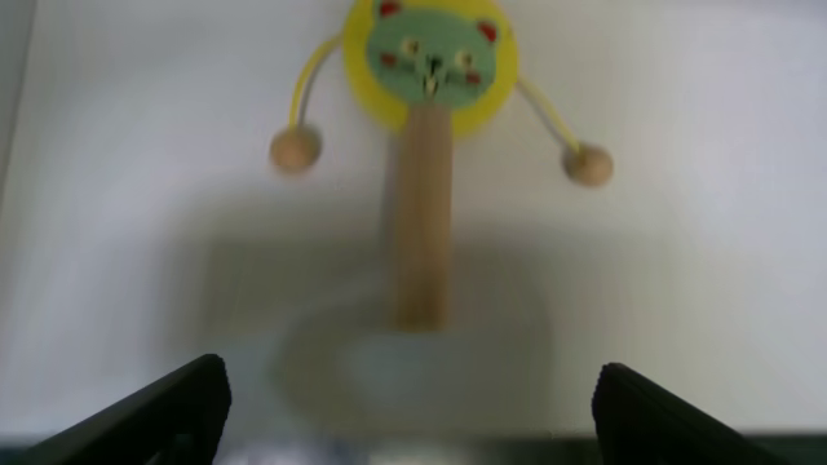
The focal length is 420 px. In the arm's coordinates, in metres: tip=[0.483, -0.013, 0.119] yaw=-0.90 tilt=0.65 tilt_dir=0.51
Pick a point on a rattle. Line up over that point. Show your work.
Rattle: pixel (425, 168)
Spot straight below the gripper: (403, 354)
Gap right in the picture: about 0.004 m
Gap up in the picture: about 0.052 m
Picture right, in the arm's axes = (cos(yaw), sin(yaw)) = (cos(-0.90), sin(-0.90)) = (0.622, -0.783)
Picture up, in the arm's axes = (-sin(yaw), cos(yaw)) = (0.783, 0.622)
Move = gap right * picture right + gap up * picture up = 0.004 * (0.622, -0.783) + 0.052 * (0.783, 0.622) = (0.043, 0.029) m
New position = tip + move = (0.483, -0.013) + (0.043, 0.029) = (0.526, 0.016) m
Distance to move = sqrt(0.043^2 + 0.029^2) = 0.052 m
Already lined up (within 0.02 m)? 0.052 >= 0.02, so no
